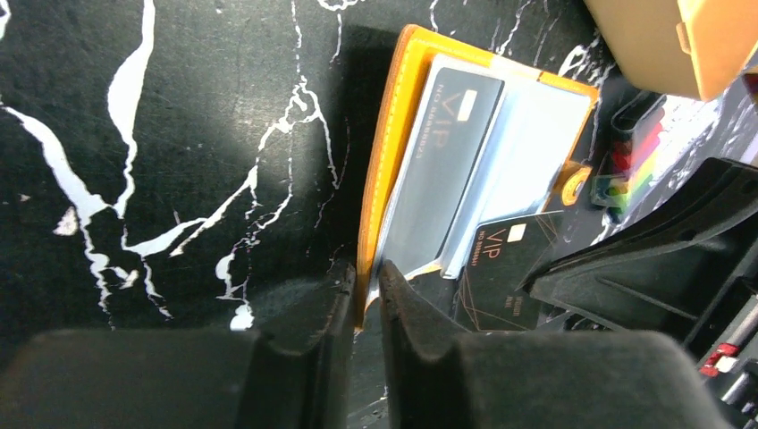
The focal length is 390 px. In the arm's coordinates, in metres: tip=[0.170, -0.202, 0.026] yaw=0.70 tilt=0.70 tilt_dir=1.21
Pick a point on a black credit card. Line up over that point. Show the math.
Black credit card: at (514, 241)
Where the gripper would land: (347, 247)
Offset right in the picture ≈ 0.098 m
Offset up in the picture ≈ -0.029 m
Picture right, in the arm's axes = (cos(yaw), sin(yaw)) = (cos(0.70), sin(0.70)) = (0.765, 0.644)
Picture up, in the arm's axes = (-sin(yaw), cos(yaw)) = (-0.644, 0.765)
Move = offset right × picture right + offset up × picture up = 0.098 × (0.765, 0.644) + (-0.029) × (-0.644, 0.765) = (0.094, 0.041) m
Goal = tip + move = (0.170, -0.202) + (0.094, 0.041) = (0.264, -0.161) m
Distance to move = √(0.094² + 0.041²) = 0.103 m
Already lined up (within 0.02 m)? 0.103 ≥ 0.02, so no
